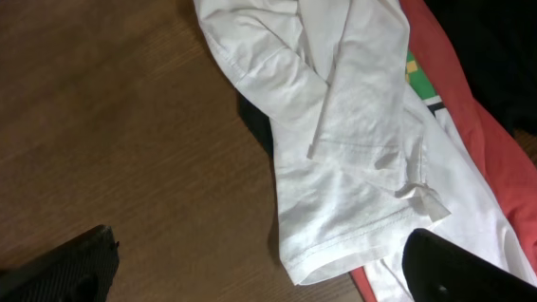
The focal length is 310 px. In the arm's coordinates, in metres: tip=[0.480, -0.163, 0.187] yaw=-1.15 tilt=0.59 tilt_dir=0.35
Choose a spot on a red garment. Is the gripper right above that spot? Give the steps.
Red garment: at (531, 206)
Spot straight below the gripper: (251, 199)
Gap right in the picture ≈ 0.243 m
Gap up in the picture ≈ -0.003 m
Picture right, in the arm's axes = (cos(yaw), sin(yaw)) = (cos(-1.15), sin(-1.15)) = (0.408, -0.913)
Picture up, in the arm's axes = (-sin(yaw), cos(yaw)) = (0.913, 0.408)
Move = gap right × picture right + gap up × picture up = 0.243 × (0.408, -0.913) + (-0.003) × (0.913, 0.408) = (0.096, -0.223) m
New position = tip + move = (0.480, -0.163) + (0.096, -0.223) = (0.576, -0.386) m
Length of the move = √(0.096² + (-0.223)²) = 0.243 m
Lined up (within 0.02 m)? 0.243 ≥ 0.02, so no
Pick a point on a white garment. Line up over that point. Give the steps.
White garment: at (304, 23)
Spot straight below the gripper: (251, 199)
Gap right in the picture ≈ 0.044 m
Gap up in the picture ≈ 0.155 m
Picture right, in the arm's axes = (cos(yaw), sin(yaw)) = (cos(-1.15), sin(-1.15)) = (0.408, -0.913)
Picture up, in the arm's axes = (-sin(yaw), cos(yaw)) = (0.913, 0.408)
Move = gap right × picture right + gap up × picture up = 0.044 × (0.408, -0.913) + 0.155 × (0.913, 0.408) = (0.159, 0.023) m
New position = tip + move = (0.480, -0.163) + (0.159, 0.023) = (0.639, -0.140) m
Length of the move = √(0.159² + 0.023²) = 0.161 m
Lined up to begin with (within 0.02 m)? 0.161 ≥ 0.02, so no
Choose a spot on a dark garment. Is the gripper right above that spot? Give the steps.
Dark garment: at (495, 1)
Spot straight below the gripper: (251, 199)
Gap right in the picture ≈ 0.241 m
Gap up in the picture ≈ 0.195 m
Picture right, in the arm's axes = (cos(yaw), sin(yaw)) = (cos(-1.15), sin(-1.15)) = (0.408, -0.913)
Picture up, in the arm's axes = (-sin(yaw), cos(yaw)) = (0.913, 0.408)
Move = gap right × picture right + gap up × picture up = 0.241 × (0.408, -0.913) + 0.195 × (0.913, 0.408) = (0.276, -0.140) m
New position = tip + move = (0.480, -0.163) + (0.276, -0.140) = (0.756, -0.303) m
Length of the move = √(0.276² + (-0.140)²) = 0.309 m
Lined up (within 0.02 m)? 0.309 ≥ 0.02, so no
